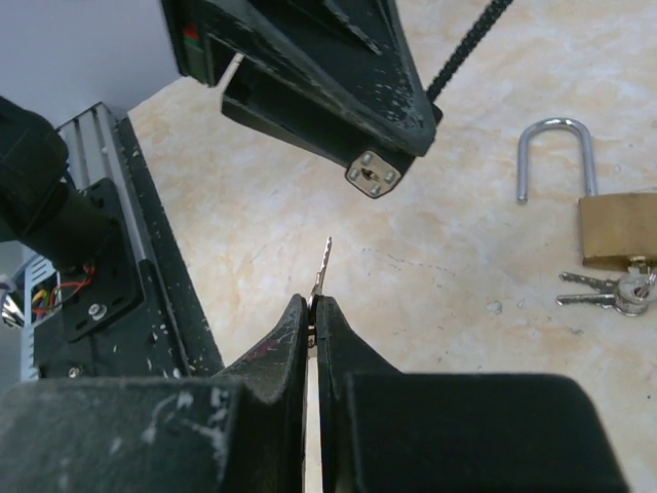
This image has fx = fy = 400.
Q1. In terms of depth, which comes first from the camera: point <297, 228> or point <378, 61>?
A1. point <378, 61>

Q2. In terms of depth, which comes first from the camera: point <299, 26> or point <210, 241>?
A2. point <299, 26>

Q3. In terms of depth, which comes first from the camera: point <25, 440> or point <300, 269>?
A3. point <25, 440>

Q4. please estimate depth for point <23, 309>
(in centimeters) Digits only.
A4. 37.6

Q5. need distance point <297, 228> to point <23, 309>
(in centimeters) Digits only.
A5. 27.8

